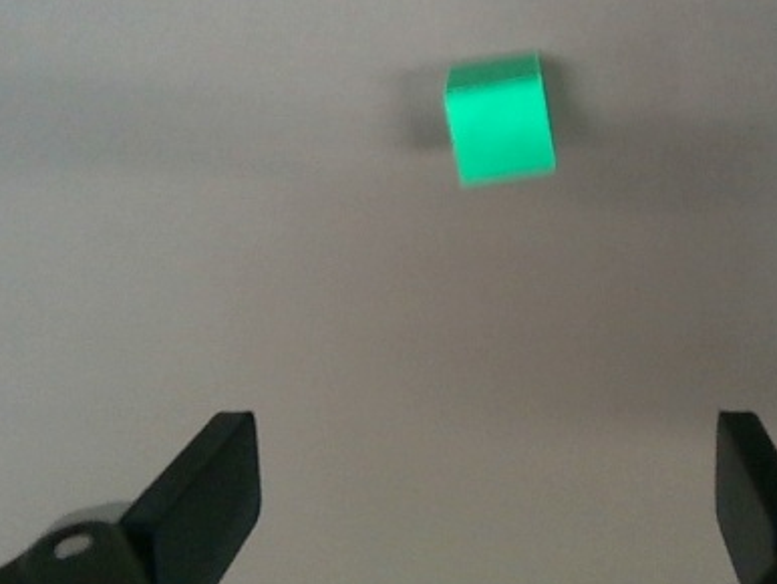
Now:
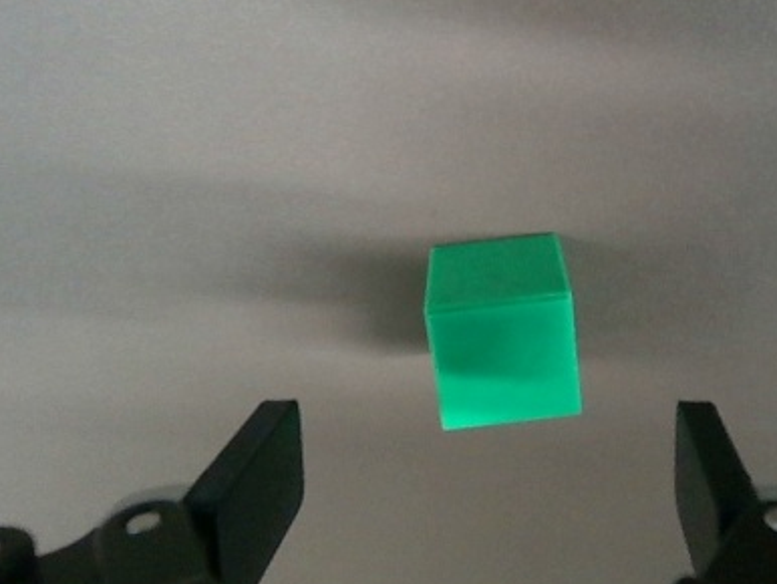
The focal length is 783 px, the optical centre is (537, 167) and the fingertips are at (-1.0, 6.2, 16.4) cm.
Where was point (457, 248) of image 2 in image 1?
[475, 66]
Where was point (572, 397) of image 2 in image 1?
[548, 154]
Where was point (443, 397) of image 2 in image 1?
[459, 159]
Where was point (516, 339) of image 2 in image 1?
[506, 113]
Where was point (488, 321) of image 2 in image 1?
[486, 100]
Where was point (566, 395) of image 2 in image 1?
[543, 152]
